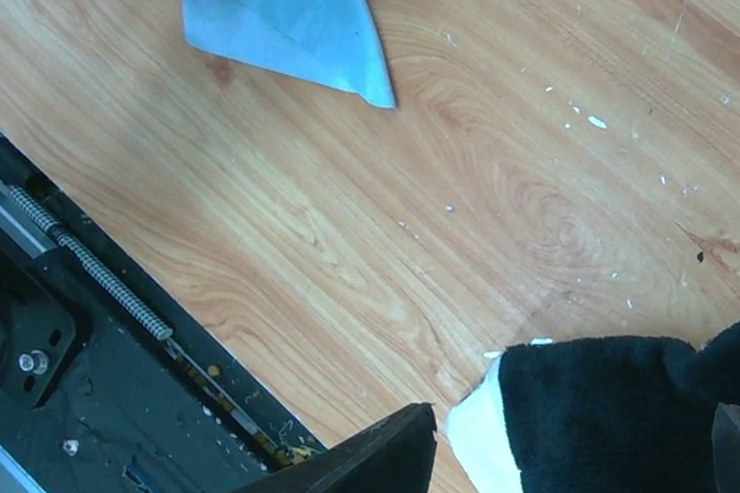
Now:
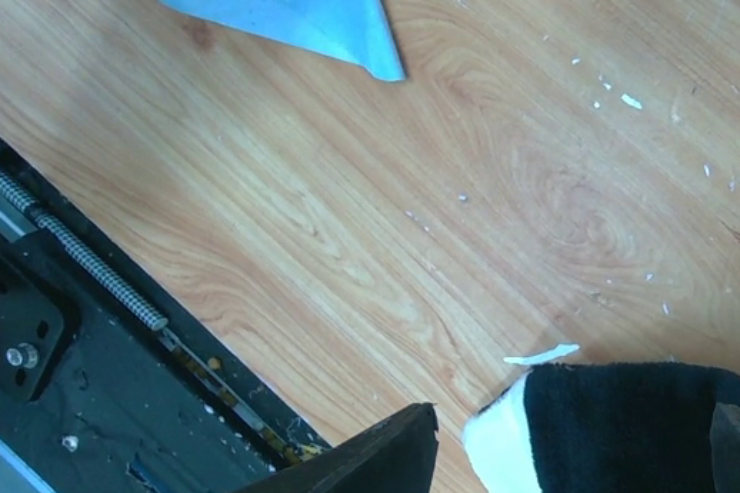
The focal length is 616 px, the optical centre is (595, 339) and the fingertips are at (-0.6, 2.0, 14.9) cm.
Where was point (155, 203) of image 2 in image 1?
[170, 220]
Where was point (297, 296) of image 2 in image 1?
[296, 301]
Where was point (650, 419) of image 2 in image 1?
[608, 380]
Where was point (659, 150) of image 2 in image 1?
[621, 163]
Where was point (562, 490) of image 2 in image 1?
[530, 451]
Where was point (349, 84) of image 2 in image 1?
[351, 111]
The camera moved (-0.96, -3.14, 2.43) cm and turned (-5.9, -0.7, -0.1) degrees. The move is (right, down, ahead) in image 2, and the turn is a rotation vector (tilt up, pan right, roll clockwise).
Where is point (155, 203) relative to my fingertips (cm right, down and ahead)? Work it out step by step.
In image 1: (170, 220)
Lens distortion: small
With the camera's turn undone = (170, 220) rotated by (5.9, 0.7, 0.1) degrees = (171, 153)
Parallax in y = 153 - 203 = -50 px
Pixels from centre = 153 - 339 = -186 px
Depth = (focal length × move down - pixels from centre × move ahead) / parallax = (616 × (-3.14) - (-186) × 2.43) / (-50) = (-1934.24 - (-451.98)) / (-50) = -1482.26 / (-50) = 29.6 cm
Right of the camera ≈ -21.5 cm
Down from the camera ≈ -6.6 cm
Offset = (right, down, depth) - fingertips = (-21.5, -6.6, 29.6) - (-0.6, 2.0, 14.9) = (-20.9, -8.6, 14.7) cm
Between the fingers? no
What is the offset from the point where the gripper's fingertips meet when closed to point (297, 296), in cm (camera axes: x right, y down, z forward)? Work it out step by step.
In image 1: (296, 301)
Lens distortion: small
With the camera's turn undone = (296, 301) rotated by (5.9, 0.7, 0.1) degrees = (302, 237)
Parallax in y = 237 - 296 = -59 px
Pixels from centre = 237 - 339 = -102 px
Depth = (focal length × move down - pixels from centre × move ahead) / parallax = (616 × (-3.14) - (-102) × 2.43) / (-59) = (-1934.24 - (-247.86)) / (-59) = -1686.38 / (-59) = 28.6 cm
Right of the camera = (x - centre x) × depth / focal length = (297 - 595) × 28.6 / 616 = -13.8 cm
Down from the camera = (y - centre y) × depth / focal length = (296 - 339) × 28.6 / 616 = -2.0 cm
Offset = (right, down, depth) - fingertips = (-13.8, -2.0, 28.6) - (-0.6, 2.0, 14.9) = (-13.2, -4.0, 13.7) cm
Between the fingers? no
